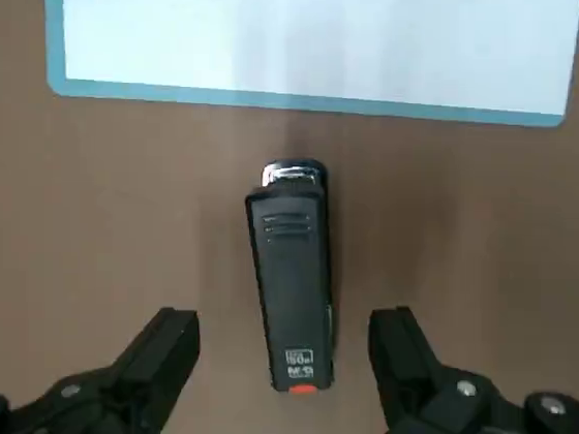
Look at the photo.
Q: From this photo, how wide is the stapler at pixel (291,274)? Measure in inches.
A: 1.3 in
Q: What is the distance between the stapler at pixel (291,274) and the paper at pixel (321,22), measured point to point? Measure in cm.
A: 14.6 cm
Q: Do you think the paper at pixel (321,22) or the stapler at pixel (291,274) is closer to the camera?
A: the stapler
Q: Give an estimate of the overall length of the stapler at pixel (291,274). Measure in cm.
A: 12.6 cm
